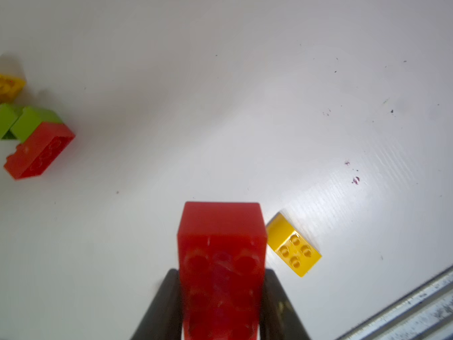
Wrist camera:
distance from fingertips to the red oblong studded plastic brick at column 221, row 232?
3.2 cm
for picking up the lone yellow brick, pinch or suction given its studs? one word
Pinch
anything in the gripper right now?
Yes, a red toy brick is held between the dark fingers.
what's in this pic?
A wrist-camera view of a pale surface with a few colorful toy bricks on it and a gripper at the bottom edge.
